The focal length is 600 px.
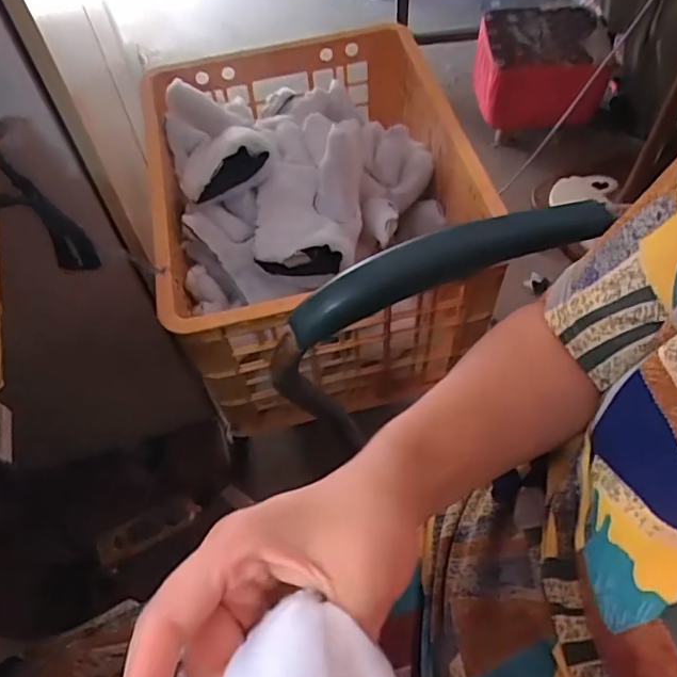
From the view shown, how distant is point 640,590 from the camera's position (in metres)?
0.266

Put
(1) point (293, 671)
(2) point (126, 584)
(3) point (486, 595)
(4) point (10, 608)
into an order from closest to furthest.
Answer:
(1) point (293, 671) < (3) point (486, 595) < (4) point (10, 608) < (2) point (126, 584)

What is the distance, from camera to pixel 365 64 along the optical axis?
0.856 meters

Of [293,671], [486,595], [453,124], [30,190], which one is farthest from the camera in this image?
[453,124]

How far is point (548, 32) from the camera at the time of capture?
1.351 meters

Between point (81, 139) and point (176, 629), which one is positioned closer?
point (176, 629)

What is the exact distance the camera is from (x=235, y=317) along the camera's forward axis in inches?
22.96

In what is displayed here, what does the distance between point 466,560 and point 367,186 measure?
0.551m

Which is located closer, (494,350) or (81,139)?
(494,350)

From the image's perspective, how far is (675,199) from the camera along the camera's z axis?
268 millimetres

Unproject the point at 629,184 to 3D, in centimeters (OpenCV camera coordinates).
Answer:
(57.2, -30.3, 118.4)

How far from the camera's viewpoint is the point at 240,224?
71.6 cm

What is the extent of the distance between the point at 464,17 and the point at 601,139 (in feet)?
2.686

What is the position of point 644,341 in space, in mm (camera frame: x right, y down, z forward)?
(154, 1, 304)

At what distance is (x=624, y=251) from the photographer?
30.2 cm

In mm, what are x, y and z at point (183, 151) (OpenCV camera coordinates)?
(-210, -254, 801)

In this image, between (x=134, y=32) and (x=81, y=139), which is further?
(x=134, y=32)

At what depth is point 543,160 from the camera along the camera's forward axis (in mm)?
1304

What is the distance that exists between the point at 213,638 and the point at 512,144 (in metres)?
1.560

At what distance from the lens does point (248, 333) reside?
626mm

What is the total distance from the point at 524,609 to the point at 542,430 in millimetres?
97

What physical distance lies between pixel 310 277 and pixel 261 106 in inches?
13.51

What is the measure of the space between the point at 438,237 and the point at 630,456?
0.676ft
